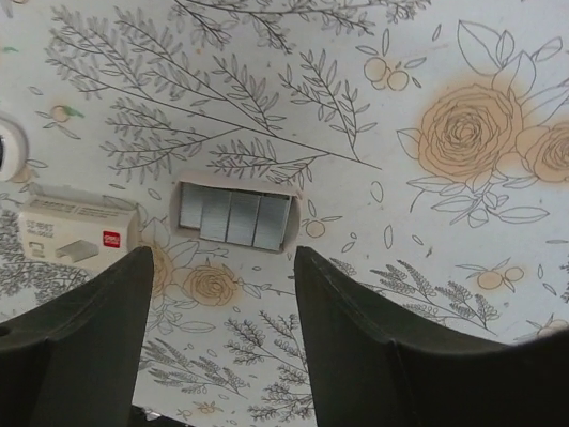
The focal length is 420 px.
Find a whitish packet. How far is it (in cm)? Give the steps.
Pixel: (78, 237)
Opposite edges: (72, 265), (83, 202)
Apparent span = sqrt((83 - 72)^2 + (265 - 202)^2) = 64 px
Real span: about 3.2 cm
Distance from the camera = focal length * real span / apparent span = 420 * 3.2 / 64 = 21.0 cm
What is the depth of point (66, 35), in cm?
17.9
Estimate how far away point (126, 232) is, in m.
0.20
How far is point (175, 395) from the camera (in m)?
0.27
